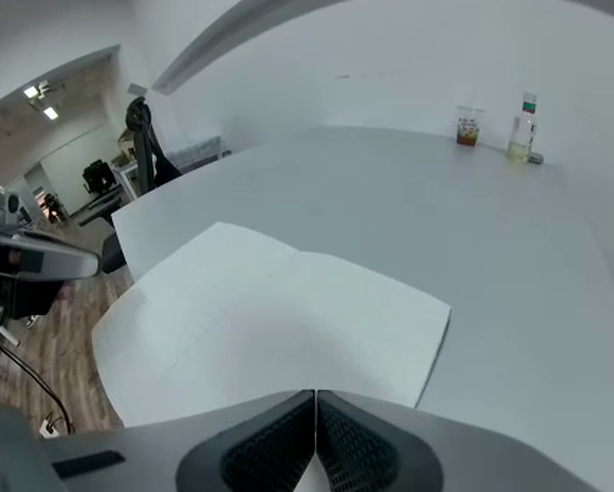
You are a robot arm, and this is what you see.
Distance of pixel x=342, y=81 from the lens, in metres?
Approximately 0.877 metres.
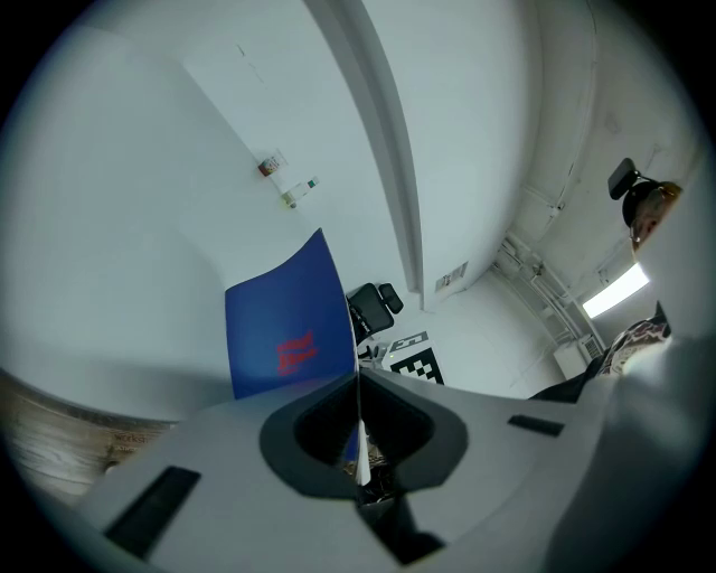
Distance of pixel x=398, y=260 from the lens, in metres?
Approximately 1.698 metres.
